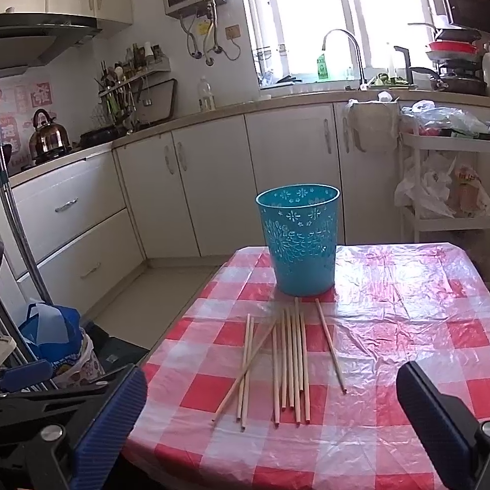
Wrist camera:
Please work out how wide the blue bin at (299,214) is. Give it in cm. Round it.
Approximately 11 centimeters.
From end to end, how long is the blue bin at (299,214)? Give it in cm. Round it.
Approximately 20 centimeters.
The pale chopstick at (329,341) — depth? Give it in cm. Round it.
Approximately 40 centimeters.
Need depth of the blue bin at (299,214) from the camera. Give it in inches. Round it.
Approximately 16 inches.
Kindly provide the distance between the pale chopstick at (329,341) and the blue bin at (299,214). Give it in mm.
Approximately 177 millimeters.
